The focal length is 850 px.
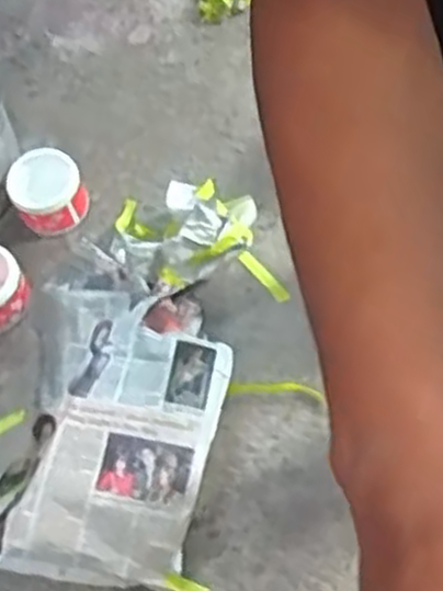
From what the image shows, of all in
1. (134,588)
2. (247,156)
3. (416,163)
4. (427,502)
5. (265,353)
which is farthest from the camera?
(247,156)

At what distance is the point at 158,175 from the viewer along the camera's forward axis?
1.376 m

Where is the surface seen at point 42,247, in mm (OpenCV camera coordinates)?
(-273, -73, 1296)

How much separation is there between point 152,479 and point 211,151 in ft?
1.876

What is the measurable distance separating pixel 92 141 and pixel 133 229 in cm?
20.8

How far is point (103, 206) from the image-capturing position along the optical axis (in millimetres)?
1345

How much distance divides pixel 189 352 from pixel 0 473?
1.028ft

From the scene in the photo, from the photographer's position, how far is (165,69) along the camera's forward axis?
5.035ft

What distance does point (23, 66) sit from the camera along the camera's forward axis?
58.85 inches

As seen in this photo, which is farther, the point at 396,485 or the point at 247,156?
the point at 247,156

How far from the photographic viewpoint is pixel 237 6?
4.872 feet

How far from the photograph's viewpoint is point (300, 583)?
41.63 inches

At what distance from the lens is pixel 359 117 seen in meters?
0.339

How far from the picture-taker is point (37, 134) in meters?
1.388

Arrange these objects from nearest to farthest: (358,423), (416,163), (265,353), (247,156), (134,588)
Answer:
(358,423)
(416,163)
(134,588)
(265,353)
(247,156)

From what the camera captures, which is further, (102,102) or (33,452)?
(102,102)

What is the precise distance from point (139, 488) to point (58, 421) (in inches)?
6.30

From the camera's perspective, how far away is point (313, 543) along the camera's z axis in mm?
1076

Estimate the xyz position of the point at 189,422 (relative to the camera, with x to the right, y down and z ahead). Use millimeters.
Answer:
(-40, 160, 1066)

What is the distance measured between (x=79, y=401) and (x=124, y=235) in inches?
11.07

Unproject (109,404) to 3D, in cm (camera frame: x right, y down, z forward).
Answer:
(-14.4, 13.9, 108.7)

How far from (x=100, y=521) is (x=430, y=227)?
2.585ft

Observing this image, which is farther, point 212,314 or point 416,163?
point 212,314
